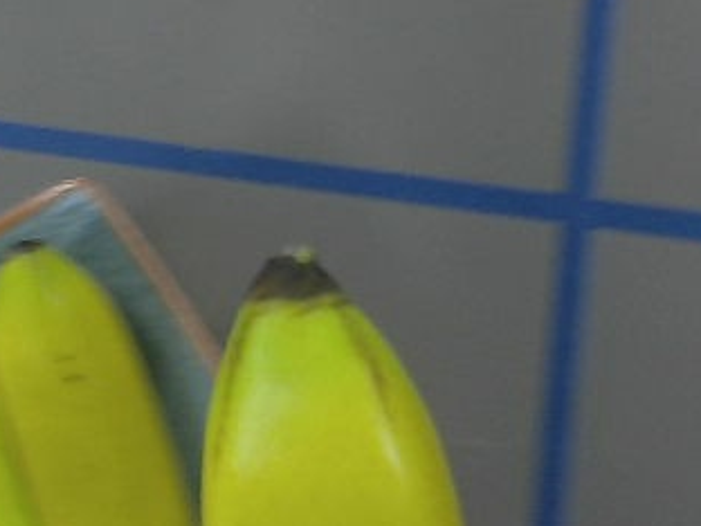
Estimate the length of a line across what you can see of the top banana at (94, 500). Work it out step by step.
Actual span ≈ 4.3 cm
Opposite edges: (39, 514), (183, 480)
Apparent span = √((183 - 39)² + (514 - 480)²) = 148 px
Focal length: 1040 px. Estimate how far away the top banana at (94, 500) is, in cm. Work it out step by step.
Distance = focal length × actual span / apparent span = 1040 × 4.3 / 148 = 30.2 cm
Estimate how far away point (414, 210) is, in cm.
36.4
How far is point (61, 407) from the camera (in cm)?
30.6
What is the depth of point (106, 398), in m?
0.310
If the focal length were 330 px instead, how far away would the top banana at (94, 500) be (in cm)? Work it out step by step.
Distance = focal length × actual span / apparent span = 330 × 4.3 / 148 = 9.6 cm
